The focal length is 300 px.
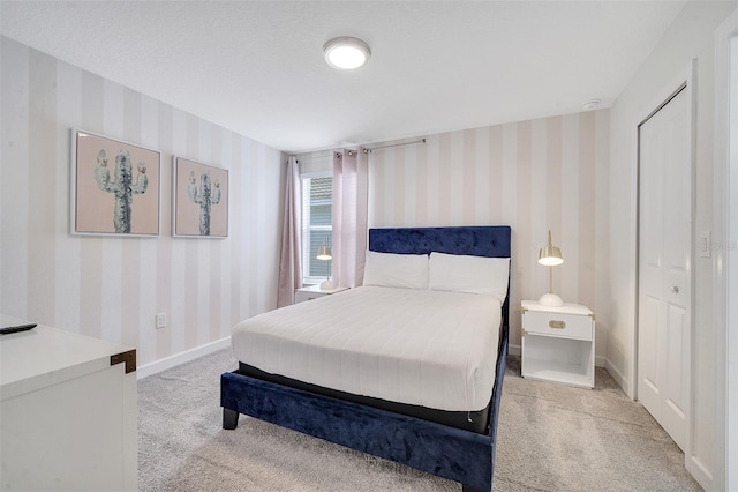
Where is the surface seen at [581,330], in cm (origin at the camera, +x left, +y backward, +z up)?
(-169, -240, -67)

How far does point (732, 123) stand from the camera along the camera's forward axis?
1.28m

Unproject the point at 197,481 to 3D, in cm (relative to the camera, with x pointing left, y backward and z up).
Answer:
(81, -143, -111)

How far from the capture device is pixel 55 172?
82.6 inches

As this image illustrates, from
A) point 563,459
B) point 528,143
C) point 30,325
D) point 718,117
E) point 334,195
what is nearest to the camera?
point 30,325

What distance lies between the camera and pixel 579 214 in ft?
9.55

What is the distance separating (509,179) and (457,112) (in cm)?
89

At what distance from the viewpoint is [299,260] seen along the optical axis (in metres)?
4.17

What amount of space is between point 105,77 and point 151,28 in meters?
0.90

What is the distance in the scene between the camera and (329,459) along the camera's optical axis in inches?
62.1

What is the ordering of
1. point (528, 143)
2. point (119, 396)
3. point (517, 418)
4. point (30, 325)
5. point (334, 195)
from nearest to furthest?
1. point (119, 396)
2. point (30, 325)
3. point (517, 418)
4. point (528, 143)
5. point (334, 195)

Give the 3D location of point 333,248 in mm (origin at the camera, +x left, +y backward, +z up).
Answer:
(455, -3916, -37)

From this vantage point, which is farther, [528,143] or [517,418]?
[528,143]

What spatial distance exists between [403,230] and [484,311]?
1.62 metres

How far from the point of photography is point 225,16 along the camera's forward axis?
5.58ft

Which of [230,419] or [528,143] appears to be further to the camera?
[528,143]

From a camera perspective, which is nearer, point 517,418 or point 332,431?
point 332,431

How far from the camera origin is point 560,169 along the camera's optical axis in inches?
117

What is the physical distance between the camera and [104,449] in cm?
80

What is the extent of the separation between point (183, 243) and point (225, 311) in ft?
2.94

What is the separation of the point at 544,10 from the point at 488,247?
77.4 inches

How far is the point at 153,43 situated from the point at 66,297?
183 cm

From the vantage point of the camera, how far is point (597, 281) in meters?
2.84
